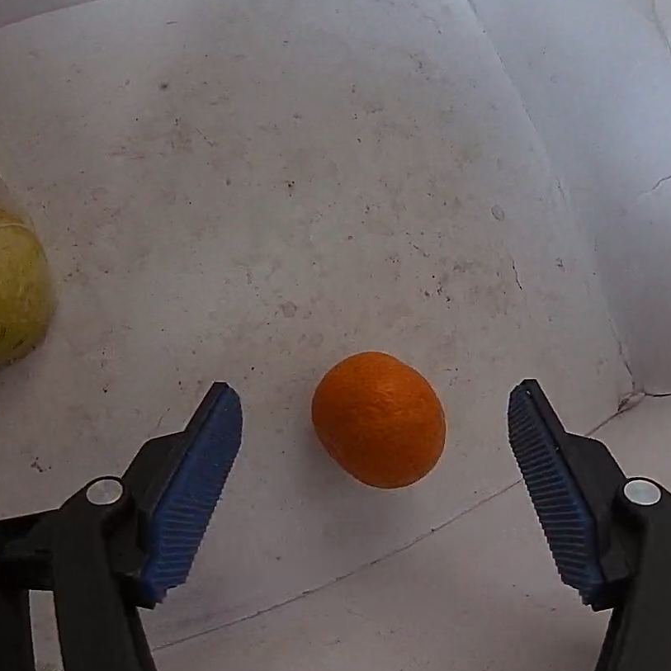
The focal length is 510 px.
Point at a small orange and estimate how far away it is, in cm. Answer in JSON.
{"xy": [376, 416], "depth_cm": 13.7}
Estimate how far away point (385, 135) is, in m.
0.200
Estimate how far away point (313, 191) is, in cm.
18.3
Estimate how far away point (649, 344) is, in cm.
20.3
